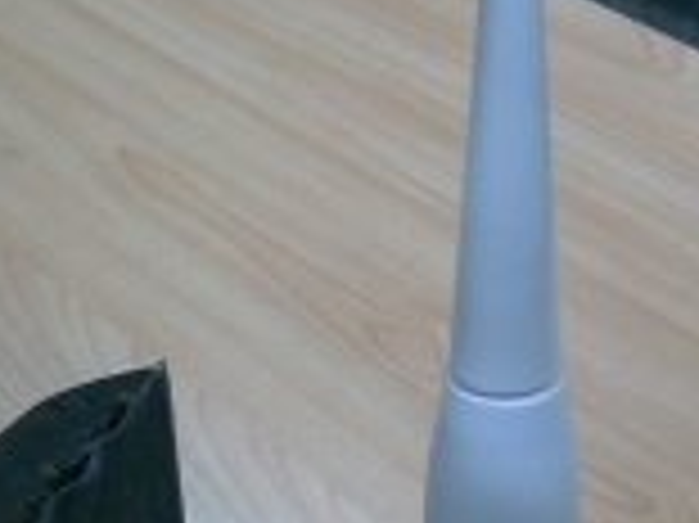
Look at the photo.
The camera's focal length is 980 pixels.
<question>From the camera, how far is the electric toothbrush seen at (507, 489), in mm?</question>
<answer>Roughly 127 millimetres</answer>
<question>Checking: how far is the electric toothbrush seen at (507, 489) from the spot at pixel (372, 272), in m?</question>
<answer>Roughly 0.202 metres</answer>
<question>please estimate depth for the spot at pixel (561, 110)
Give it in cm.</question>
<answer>Roughly 37.0 centimetres</answer>
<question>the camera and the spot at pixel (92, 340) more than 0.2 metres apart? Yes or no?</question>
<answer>Yes</answer>
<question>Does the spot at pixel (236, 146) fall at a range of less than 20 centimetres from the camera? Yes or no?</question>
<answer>No</answer>
